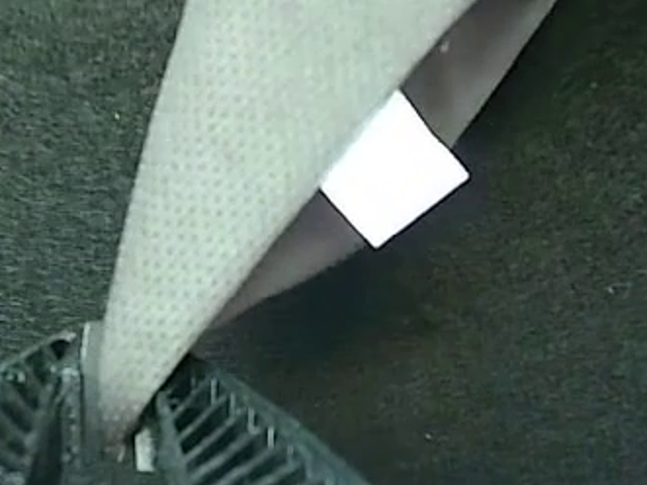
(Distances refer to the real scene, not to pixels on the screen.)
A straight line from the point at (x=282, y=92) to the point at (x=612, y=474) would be 14.7cm long.
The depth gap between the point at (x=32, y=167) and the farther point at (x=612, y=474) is 3.5cm.
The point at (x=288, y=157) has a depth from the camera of 12.2cm.
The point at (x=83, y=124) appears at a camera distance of 18.9cm.
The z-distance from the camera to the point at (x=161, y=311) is 12.3cm.
